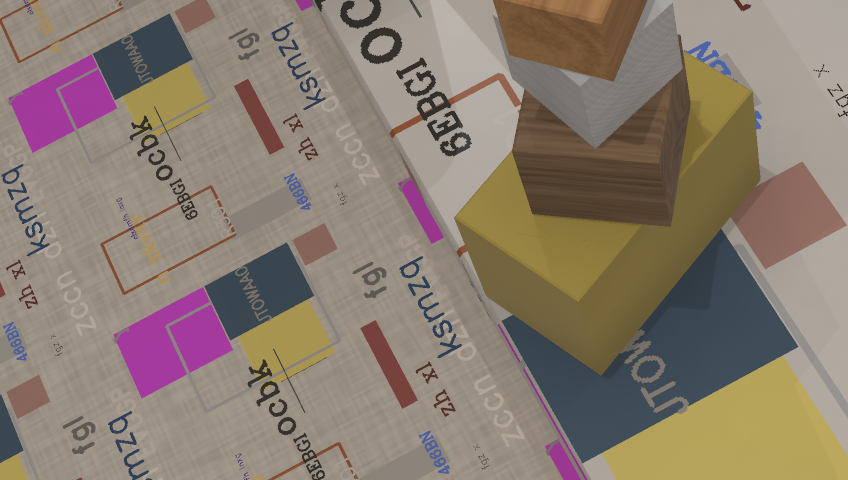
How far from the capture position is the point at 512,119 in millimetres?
811

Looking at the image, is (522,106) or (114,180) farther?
(114,180)

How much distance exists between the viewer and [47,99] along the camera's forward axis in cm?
163.5

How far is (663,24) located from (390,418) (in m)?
0.844

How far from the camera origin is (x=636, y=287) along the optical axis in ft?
2.392

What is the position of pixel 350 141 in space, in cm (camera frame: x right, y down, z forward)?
(-6.0, -8.0, 155.7)

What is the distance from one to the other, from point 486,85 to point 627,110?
175 millimetres

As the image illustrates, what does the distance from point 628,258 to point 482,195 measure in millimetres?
59

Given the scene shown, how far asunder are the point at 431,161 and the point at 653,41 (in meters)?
0.194

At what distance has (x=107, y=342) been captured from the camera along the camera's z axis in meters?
1.520

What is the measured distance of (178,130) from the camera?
5.231 ft

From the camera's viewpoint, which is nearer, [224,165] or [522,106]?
[522,106]

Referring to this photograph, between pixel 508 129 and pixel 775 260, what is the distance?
0.418ft

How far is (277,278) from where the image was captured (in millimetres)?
1515

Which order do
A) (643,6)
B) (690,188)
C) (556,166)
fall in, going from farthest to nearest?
(690,188), (556,166), (643,6)

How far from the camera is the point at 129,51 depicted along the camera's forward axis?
5.379 feet

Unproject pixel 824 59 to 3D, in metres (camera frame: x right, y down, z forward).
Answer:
(0.166, -0.075, 0.795)

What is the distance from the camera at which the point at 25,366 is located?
1.525m

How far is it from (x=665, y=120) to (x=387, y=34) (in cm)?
21.7

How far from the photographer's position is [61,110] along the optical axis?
1627mm

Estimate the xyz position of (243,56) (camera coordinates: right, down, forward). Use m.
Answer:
(-0.152, -0.154, 1.614)

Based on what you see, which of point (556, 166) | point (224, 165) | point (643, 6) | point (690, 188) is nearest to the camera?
point (643, 6)
